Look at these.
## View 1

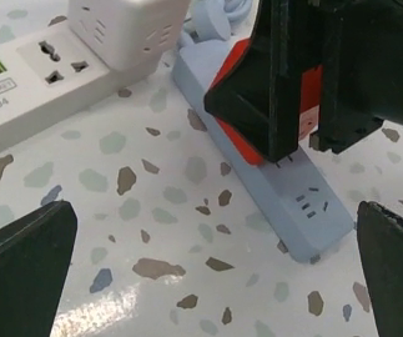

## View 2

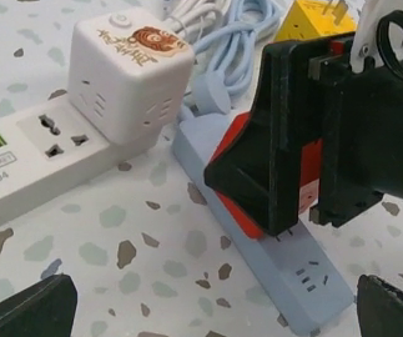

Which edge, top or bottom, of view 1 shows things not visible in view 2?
Bottom

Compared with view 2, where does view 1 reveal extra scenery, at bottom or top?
Bottom

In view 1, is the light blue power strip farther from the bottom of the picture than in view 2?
Yes

